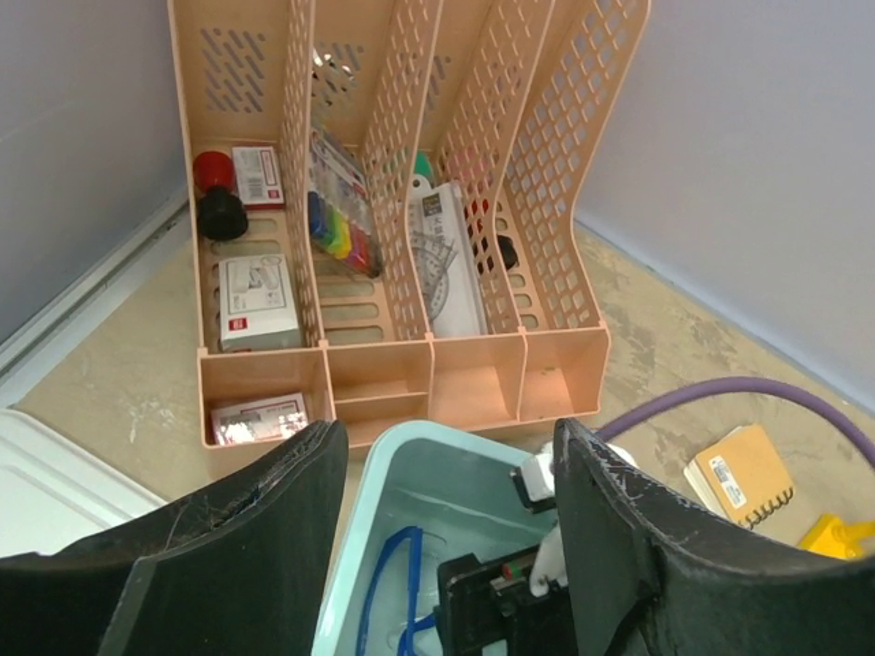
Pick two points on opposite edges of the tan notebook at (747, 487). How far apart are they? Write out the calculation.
Real span ~ 8.3 cm
Endpoints: (717, 442), (766, 515)
Apparent span = sqrt((766 - 717)**2 + (515 - 442)**2) = 88 px
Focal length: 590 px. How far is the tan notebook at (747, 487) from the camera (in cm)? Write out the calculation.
Depth = focal length * real span / apparent span = 590 * 8.3 / 88 = 55.6 cm
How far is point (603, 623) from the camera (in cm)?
9.1
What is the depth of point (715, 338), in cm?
68.0
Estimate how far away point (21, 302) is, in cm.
45.1
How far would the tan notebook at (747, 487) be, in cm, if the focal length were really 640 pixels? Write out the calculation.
Depth = focal length * real span / apparent span = 640 * 8.3 / 88 = 60.4 cm
